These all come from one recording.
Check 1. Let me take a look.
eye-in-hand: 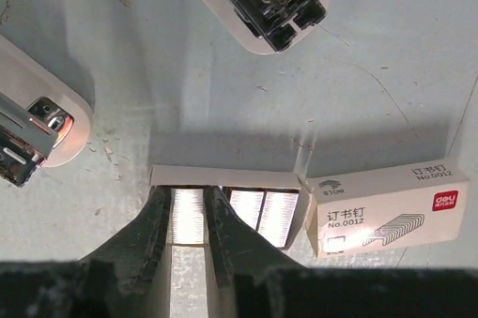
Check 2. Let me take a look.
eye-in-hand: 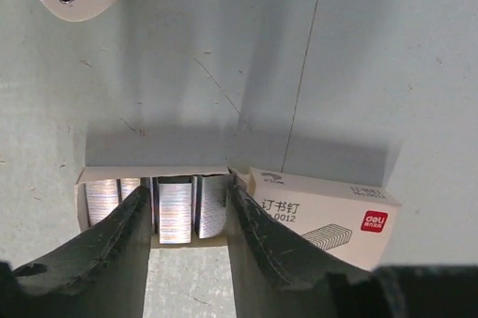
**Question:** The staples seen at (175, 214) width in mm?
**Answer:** 12 millimetres

